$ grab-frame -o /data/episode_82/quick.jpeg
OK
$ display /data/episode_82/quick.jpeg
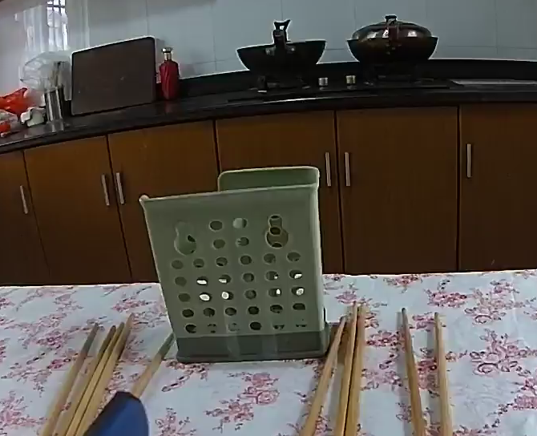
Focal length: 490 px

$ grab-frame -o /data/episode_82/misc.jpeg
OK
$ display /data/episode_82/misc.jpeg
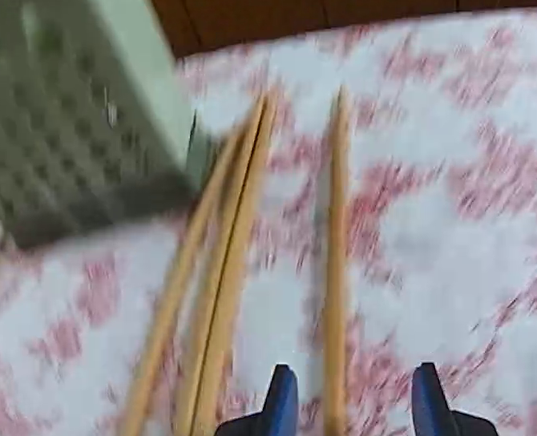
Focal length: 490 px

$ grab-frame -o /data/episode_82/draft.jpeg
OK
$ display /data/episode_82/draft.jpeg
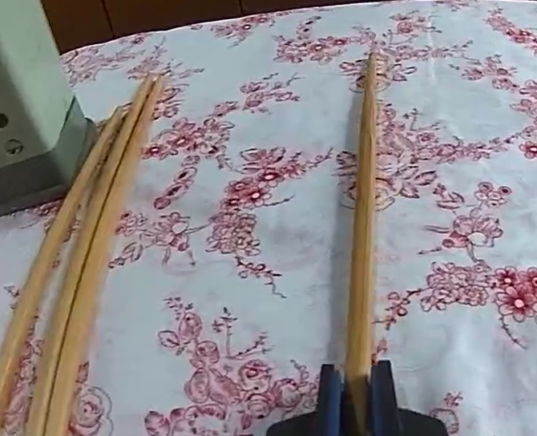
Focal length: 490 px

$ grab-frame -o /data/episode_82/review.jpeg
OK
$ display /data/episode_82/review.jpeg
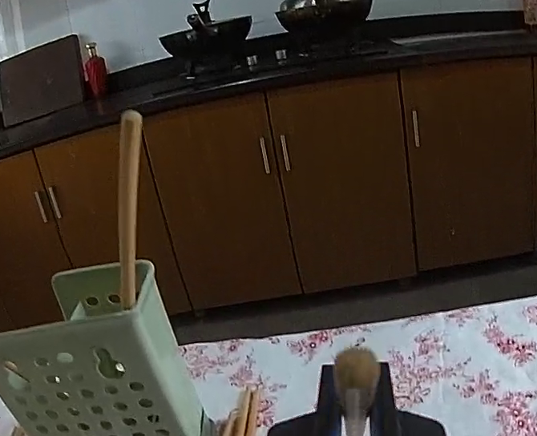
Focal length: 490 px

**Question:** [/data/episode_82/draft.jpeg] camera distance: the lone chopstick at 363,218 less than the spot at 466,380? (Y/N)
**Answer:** N

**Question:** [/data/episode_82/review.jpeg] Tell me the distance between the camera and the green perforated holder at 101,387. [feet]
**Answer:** Looks like 0.9 ft.

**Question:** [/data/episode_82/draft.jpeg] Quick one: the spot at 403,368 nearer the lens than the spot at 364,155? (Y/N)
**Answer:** Y

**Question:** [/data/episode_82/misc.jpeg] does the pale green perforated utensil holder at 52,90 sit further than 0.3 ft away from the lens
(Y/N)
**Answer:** Y

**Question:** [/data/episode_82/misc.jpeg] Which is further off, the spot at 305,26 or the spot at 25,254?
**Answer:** The spot at 305,26.

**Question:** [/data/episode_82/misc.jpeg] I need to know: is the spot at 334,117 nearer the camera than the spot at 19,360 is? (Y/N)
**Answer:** N

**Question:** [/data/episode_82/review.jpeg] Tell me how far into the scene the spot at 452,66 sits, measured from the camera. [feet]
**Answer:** It's about 4.1 ft away.

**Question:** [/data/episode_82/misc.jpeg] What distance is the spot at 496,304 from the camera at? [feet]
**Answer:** That's 0.5 ft.

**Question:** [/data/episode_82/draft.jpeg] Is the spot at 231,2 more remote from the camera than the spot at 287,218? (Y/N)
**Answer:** Y

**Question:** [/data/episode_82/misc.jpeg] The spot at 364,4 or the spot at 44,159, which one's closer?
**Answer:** That would be the spot at 44,159.

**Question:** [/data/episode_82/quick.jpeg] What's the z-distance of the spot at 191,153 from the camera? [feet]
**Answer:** About 4.9 ft.

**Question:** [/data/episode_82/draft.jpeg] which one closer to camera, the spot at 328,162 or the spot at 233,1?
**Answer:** That's the spot at 328,162.

